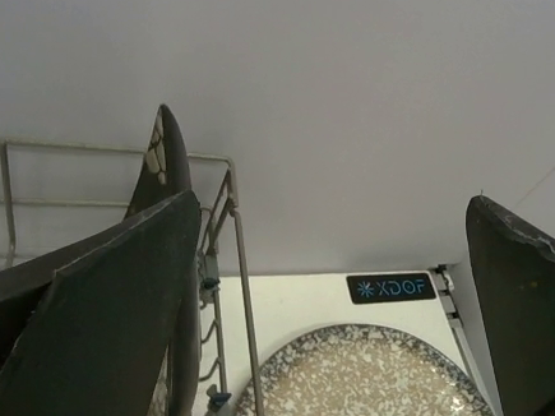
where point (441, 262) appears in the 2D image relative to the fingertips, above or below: below
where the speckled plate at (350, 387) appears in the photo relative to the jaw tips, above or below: below
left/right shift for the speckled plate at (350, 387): 0.4 centimetres right
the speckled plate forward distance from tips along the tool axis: 4.1 centimetres
